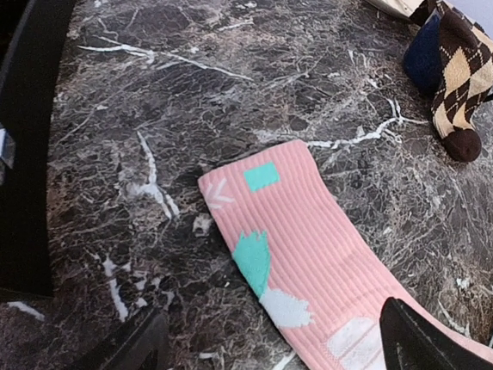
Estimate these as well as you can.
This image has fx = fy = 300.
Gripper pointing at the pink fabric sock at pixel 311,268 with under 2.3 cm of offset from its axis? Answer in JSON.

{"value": false}

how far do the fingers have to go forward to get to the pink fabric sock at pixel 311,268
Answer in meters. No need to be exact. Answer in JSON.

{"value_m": 0.07}

